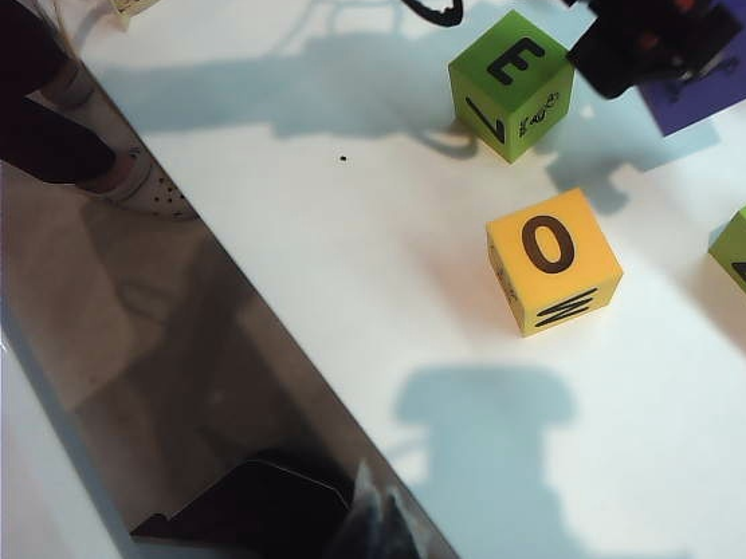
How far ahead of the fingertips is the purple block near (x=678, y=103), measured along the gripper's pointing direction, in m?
0.22 meters.
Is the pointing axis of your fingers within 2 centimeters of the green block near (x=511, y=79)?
No.
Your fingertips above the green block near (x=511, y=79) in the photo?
No.
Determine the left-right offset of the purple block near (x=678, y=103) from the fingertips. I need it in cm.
11 centimeters right.
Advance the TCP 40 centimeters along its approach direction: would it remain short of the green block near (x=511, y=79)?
No.
